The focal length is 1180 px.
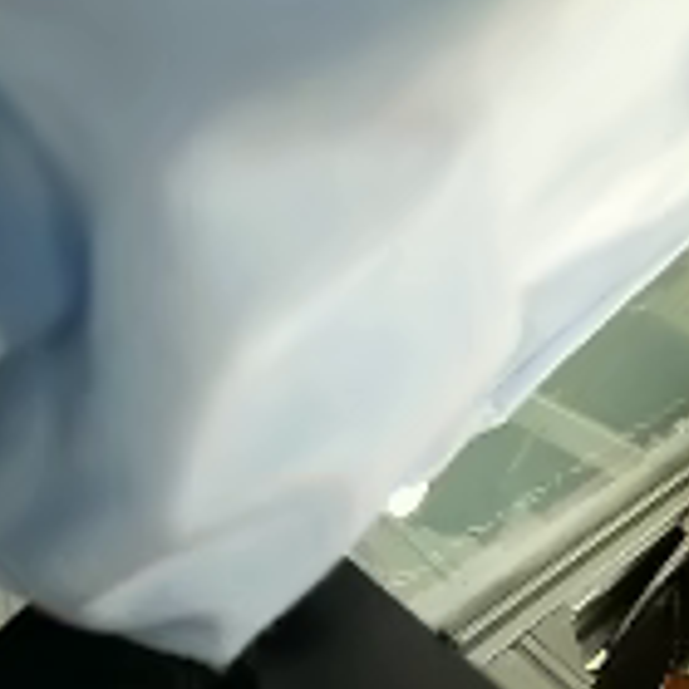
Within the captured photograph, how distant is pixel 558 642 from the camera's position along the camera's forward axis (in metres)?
0.454

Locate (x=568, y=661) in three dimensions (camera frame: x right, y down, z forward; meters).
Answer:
(0.082, 0.117, 0.446)

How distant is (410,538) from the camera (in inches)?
12.67

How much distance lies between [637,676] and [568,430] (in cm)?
34.4

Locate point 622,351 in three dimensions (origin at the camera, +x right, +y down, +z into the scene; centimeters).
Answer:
(8.3, 0.2, 36.4)

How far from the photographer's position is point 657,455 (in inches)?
19.82

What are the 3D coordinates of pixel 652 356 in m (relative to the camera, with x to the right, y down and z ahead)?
(0.099, 0.004, 0.394)

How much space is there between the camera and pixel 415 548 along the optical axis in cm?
33.1

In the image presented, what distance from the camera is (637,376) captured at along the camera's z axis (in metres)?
0.396

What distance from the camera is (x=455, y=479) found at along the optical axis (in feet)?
1.044

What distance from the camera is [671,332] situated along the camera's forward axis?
39.3cm

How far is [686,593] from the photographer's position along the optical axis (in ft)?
2.113

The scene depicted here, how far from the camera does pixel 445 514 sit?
1.088ft
